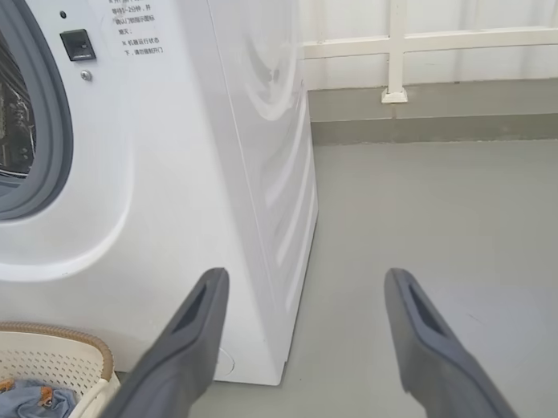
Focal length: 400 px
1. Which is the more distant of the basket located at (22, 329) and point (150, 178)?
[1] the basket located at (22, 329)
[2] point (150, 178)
[1] the basket located at (22, 329)
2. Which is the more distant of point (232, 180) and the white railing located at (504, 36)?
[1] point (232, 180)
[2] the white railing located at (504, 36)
[2] the white railing located at (504, 36)
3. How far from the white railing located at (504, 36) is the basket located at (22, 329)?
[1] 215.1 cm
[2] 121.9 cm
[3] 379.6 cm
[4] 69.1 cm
[2] 121.9 cm
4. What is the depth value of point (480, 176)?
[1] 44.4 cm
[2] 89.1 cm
[2] 89.1 cm
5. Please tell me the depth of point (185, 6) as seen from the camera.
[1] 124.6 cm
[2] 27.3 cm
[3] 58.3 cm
[2] 27.3 cm
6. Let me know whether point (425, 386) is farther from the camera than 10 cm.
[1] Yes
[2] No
[2] No
